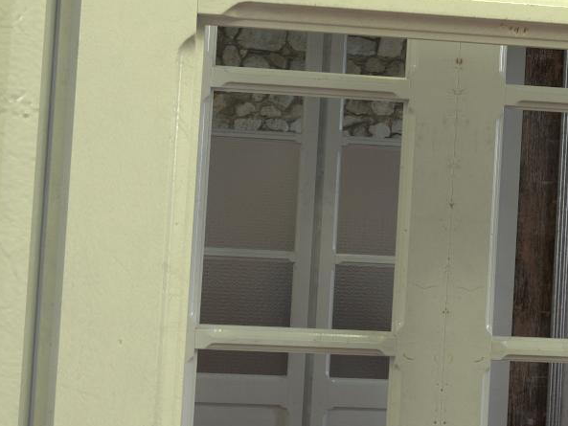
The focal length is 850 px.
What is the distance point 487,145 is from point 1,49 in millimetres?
1040

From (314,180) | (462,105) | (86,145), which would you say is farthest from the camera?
(314,180)

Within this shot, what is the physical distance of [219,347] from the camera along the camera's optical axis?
4.78ft

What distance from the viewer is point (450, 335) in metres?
1.47

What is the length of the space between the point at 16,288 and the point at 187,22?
21cm

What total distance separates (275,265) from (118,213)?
7.96 ft

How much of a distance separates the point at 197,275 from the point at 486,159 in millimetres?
528

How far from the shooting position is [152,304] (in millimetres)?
573

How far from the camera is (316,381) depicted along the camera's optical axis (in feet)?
9.89

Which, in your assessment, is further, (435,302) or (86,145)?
(435,302)

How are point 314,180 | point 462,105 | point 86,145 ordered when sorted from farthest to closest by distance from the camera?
point 314,180 > point 462,105 > point 86,145

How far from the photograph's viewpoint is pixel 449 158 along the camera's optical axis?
144 centimetres

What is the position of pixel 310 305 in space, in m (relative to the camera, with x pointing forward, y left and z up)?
(3.01, -0.09, -0.32)

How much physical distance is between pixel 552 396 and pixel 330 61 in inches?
55.8

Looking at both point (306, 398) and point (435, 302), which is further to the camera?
point (306, 398)

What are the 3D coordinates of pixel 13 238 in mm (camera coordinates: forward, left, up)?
(566, 177, -16)

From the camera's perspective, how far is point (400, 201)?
146 cm

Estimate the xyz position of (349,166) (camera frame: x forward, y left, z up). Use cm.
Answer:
(297, -23, 16)

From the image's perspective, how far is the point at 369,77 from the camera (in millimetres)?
1439

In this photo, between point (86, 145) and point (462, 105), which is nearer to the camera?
point (86, 145)

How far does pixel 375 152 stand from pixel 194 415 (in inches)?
43.3

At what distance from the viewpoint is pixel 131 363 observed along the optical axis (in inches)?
22.7

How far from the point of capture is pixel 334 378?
3.03 m
